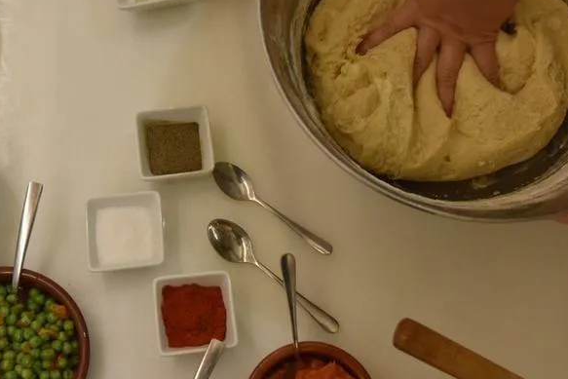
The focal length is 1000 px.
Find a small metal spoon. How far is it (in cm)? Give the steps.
Position in the image: (246, 255)
Endpoints: (209, 224), (337, 330)
Apparent size = √((337 − 209)² + (330 − 224)²) = 166 px
Physical size ≈ 14.1 cm
Depth = focal length × physical size ÷ apparent size = 1000 × 14.1 ÷ 166 = 84.9 cm
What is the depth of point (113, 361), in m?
0.833
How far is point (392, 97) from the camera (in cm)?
81.1
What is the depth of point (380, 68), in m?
0.819
